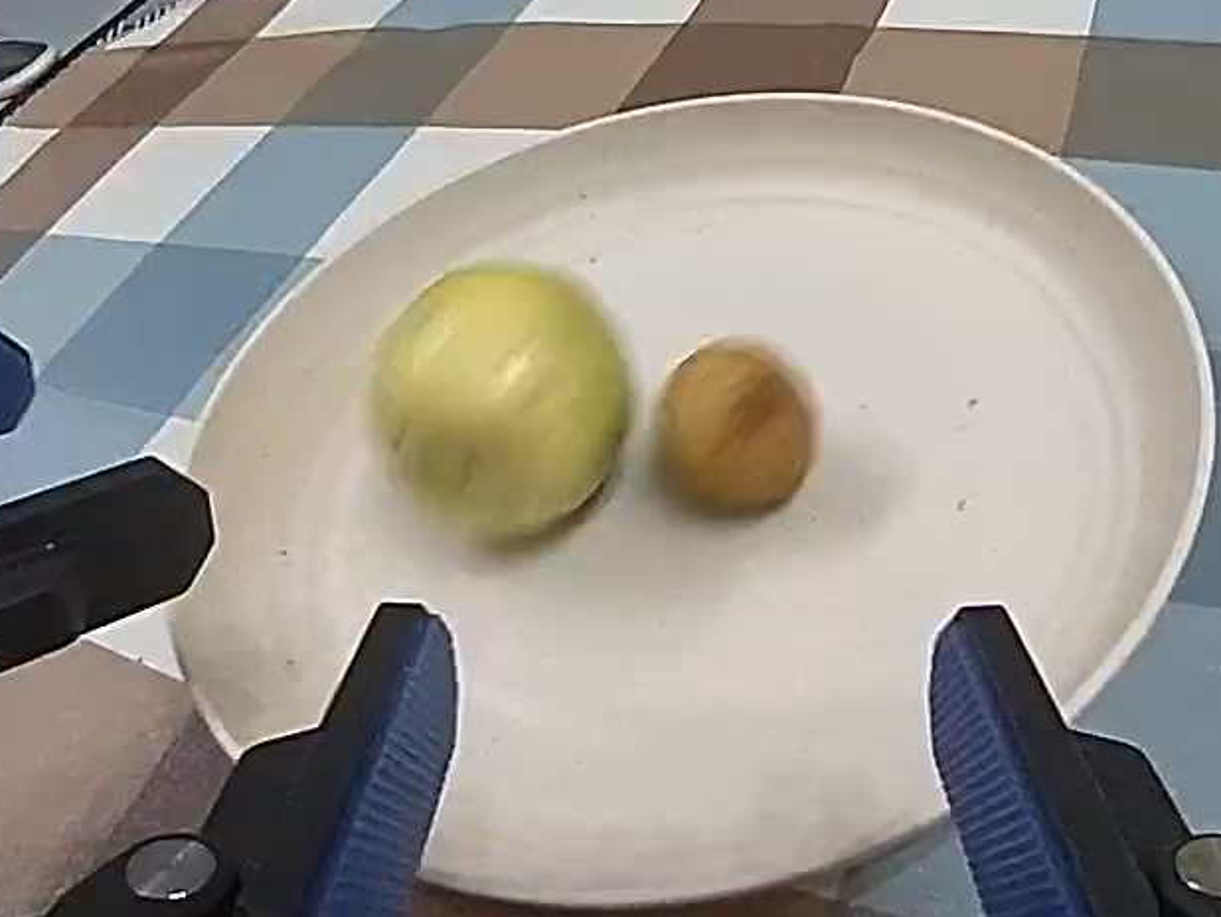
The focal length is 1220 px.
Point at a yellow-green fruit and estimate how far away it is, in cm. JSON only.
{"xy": [496, 378], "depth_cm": 21.2}
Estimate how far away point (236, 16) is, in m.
0.49
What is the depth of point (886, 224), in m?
0.27
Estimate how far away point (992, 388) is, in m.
0.23
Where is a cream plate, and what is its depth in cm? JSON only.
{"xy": [694, 708], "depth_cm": 19.6}
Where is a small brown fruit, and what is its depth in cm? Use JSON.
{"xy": [737, 433], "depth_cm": 21.5}
